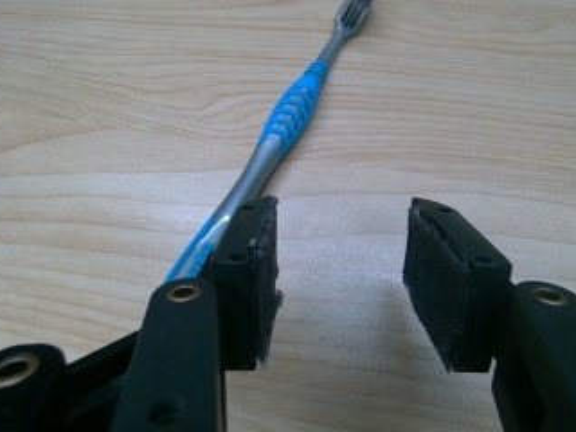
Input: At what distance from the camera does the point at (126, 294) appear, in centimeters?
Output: 12.8 centimeters.
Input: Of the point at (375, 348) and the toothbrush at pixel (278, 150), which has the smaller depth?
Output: The point at (375, 348).
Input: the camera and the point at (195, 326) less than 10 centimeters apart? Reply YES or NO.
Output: YES.
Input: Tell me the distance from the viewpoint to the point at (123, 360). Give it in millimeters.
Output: 67 millimeters.
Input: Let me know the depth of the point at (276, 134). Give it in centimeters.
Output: 14.1 centimeters.
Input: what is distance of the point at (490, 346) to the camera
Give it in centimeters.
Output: 7.2 centimeters.
